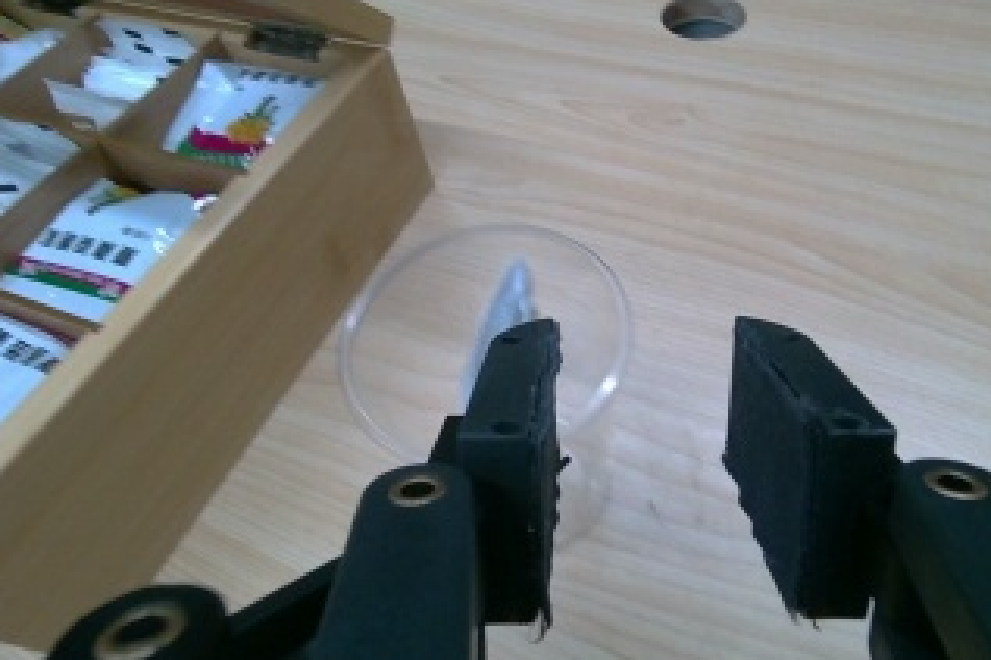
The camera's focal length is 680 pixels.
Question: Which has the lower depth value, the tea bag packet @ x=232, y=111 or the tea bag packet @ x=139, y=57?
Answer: tea bag packet @ x=232, y=111

